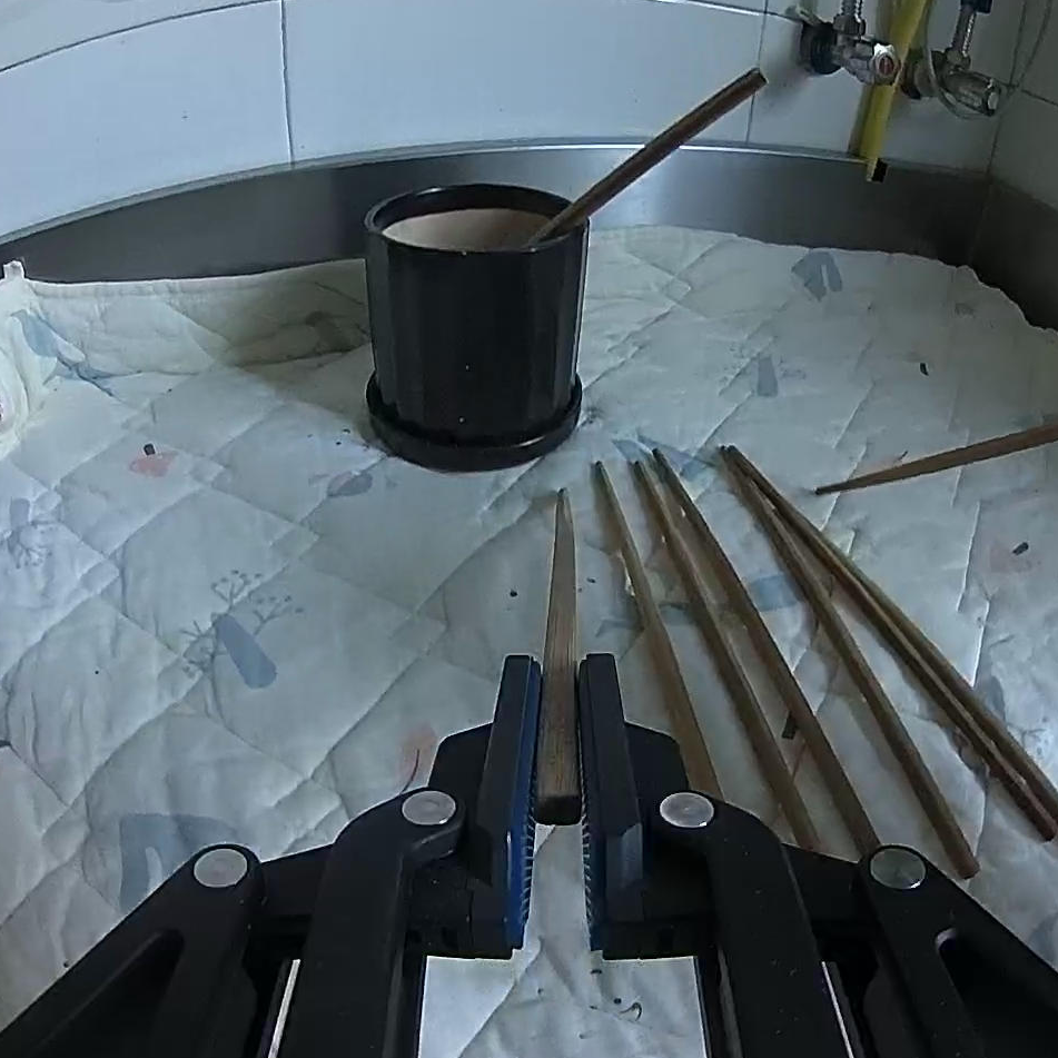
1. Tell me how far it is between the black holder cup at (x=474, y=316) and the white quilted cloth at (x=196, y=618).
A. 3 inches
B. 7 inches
B
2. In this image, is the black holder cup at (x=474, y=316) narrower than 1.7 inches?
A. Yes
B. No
B
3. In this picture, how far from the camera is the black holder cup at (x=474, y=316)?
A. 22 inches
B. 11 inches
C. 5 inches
B
